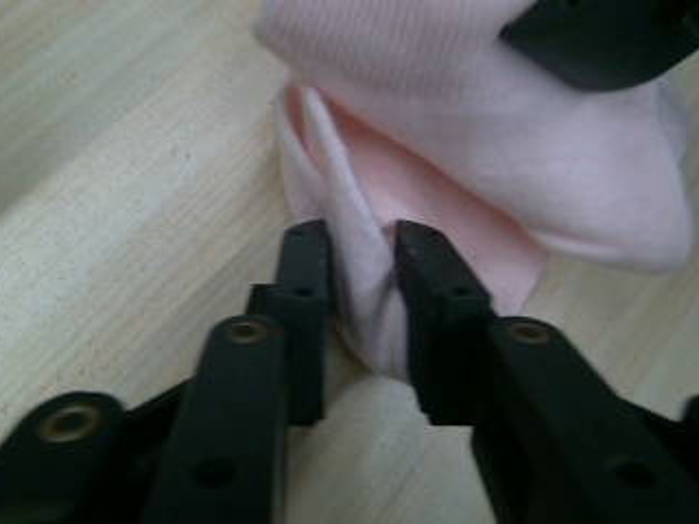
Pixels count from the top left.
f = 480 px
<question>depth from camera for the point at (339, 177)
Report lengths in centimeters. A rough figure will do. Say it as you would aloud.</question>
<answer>Nine centimetres</answer>
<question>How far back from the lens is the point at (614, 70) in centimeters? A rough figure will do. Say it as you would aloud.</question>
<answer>Seven centimetres</answer>
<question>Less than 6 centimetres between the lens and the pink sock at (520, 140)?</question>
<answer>No</answer>
